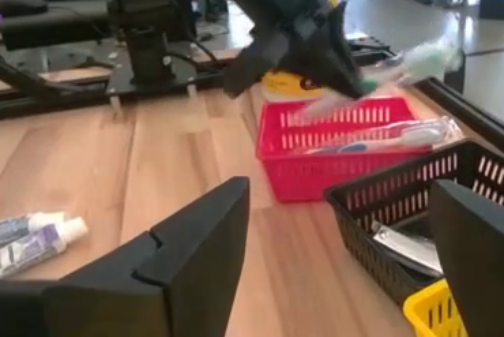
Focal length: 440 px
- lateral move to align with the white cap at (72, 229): left 20 cm
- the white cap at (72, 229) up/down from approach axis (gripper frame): down 16 cm
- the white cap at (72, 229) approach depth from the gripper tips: 21 cm
